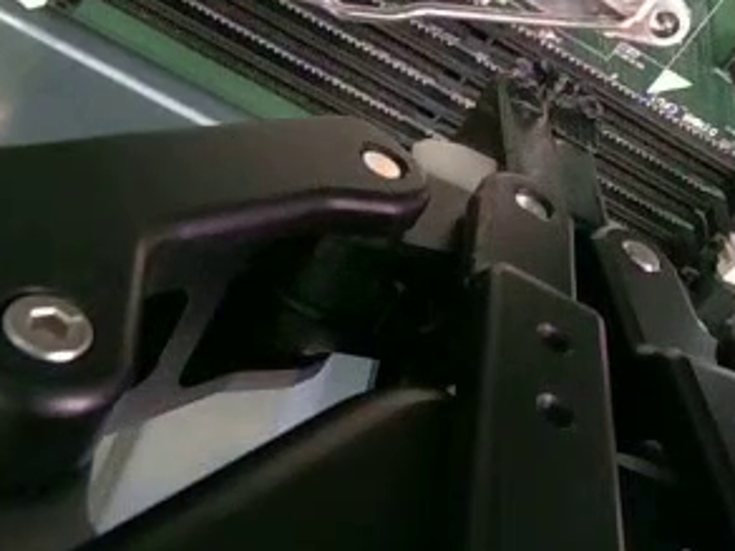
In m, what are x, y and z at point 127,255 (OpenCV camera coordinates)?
(-0.019, -0.002, 0.083)

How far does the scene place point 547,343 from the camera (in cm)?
9.5

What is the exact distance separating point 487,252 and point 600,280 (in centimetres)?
2.0

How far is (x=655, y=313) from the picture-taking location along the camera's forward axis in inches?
4.44

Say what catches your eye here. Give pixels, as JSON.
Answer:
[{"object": "thin wire locking lever", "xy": [439, 16]}]

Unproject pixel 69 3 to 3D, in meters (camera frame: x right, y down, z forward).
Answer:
(-0.055, -0.051, 0.187)

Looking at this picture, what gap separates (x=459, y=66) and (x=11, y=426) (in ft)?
0.463

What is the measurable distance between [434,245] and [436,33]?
0.296 ft

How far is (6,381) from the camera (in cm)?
6.9

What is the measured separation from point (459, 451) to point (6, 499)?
0.033 meters

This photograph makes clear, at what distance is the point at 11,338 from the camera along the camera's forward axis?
0.072 meters

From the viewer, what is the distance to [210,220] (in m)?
0.092

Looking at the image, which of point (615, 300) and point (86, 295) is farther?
point (615, 300)

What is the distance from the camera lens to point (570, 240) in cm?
11.8

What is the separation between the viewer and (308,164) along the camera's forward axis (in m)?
0.105

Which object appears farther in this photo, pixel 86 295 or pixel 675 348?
pixel 675 348

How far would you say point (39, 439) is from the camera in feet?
0.232

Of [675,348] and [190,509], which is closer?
[190,509]
